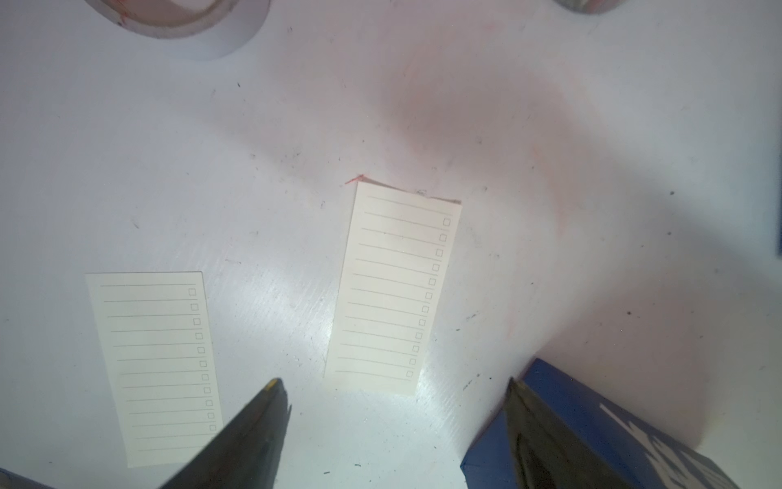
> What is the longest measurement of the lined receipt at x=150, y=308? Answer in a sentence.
It's about 139 mm long.
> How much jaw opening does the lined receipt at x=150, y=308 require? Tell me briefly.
Approximately 70 mm.
